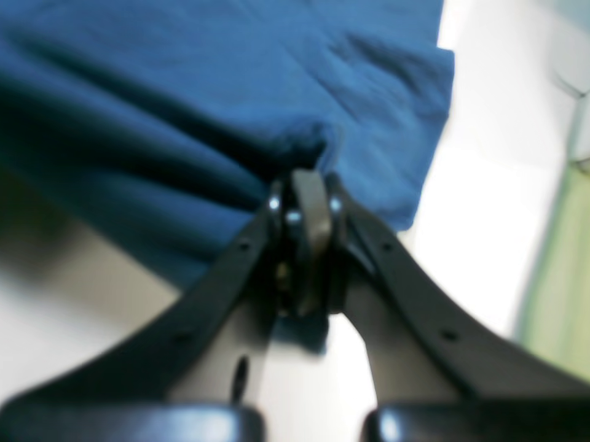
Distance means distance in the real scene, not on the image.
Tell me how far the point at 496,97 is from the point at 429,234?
7.41 inches

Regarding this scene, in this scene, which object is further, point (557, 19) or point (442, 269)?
point (557, 19)

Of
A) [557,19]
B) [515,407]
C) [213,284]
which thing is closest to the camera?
[515,407]

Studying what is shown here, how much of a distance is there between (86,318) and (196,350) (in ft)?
0.66

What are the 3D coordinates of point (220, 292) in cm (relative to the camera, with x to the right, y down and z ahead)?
(-1.5, 1.5, 7.0)

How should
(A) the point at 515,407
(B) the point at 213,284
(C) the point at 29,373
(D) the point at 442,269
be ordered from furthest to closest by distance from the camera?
(D) the point at 442,269 > (C) the point at 29,373 > (B) the point at 213,284 > (A) the point at 515,407

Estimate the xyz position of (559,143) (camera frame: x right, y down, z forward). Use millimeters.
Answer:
(296, -86, 355)

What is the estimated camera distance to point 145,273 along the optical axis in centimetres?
23.0

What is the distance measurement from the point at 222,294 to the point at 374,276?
33 millimetres

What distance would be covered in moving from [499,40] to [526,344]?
1.100 feet

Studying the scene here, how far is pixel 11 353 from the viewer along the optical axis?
0.20 meters

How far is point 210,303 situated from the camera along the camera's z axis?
6.7 centimetres

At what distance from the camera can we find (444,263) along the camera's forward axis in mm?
287

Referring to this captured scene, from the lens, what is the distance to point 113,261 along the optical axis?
0.745 feet

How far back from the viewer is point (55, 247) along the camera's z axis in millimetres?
222

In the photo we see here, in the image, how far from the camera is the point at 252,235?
0.305ft

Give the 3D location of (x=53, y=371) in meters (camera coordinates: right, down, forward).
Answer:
(-0.141, 0.088, 0.206)

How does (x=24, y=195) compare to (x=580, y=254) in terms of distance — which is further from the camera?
(x=580, y=254)

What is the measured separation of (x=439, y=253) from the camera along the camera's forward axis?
0.946 ft

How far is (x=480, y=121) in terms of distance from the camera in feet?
1.10

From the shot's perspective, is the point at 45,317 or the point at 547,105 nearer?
the point at 45,317

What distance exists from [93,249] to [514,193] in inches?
14.47

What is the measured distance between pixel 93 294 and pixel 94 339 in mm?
27
